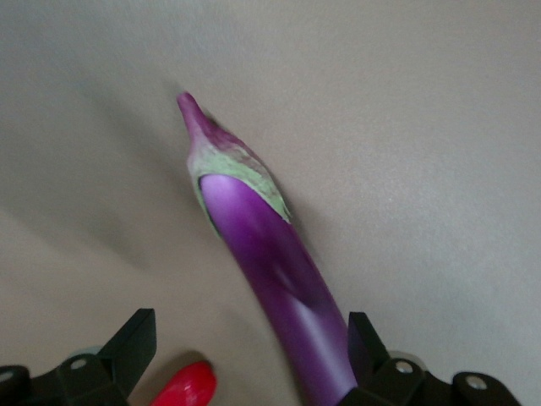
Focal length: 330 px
Is the eggplant near (280,270) less than 2 inches from where the fingers end?
yes

